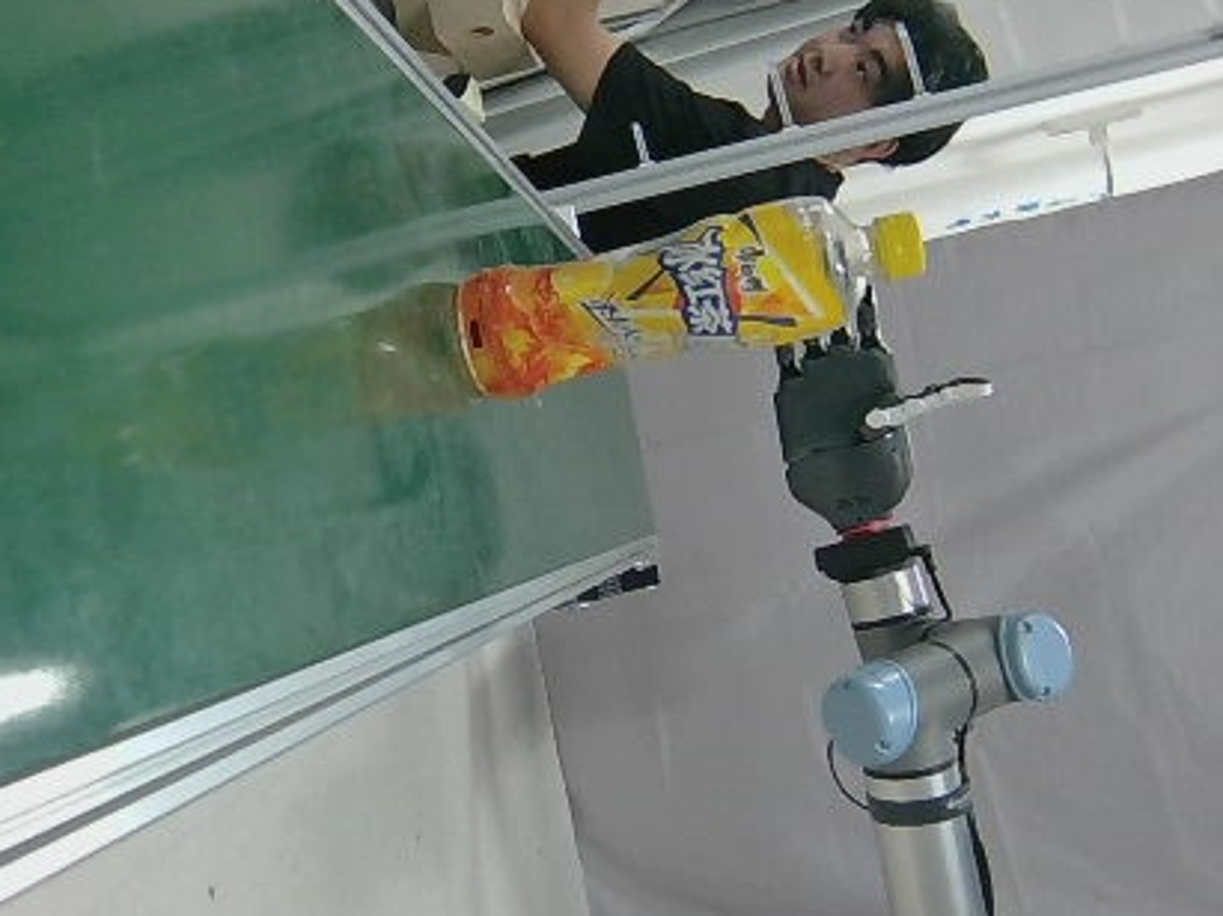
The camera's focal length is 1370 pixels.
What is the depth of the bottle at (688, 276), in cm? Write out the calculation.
Actual size ~ 5.8 cm
Edge pixels: (678, 232), (703, 343)
Size in pixels = sqrt((703 - 678)**2 + (343 - 232)**2) = 114 px
Distance from the camera = focal length * actual size / size in pixels = 1370 * 5.8 / 114 = 69.7 cm
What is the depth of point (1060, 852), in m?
1.525
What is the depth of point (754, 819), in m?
1.626
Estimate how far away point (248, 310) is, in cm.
39.4
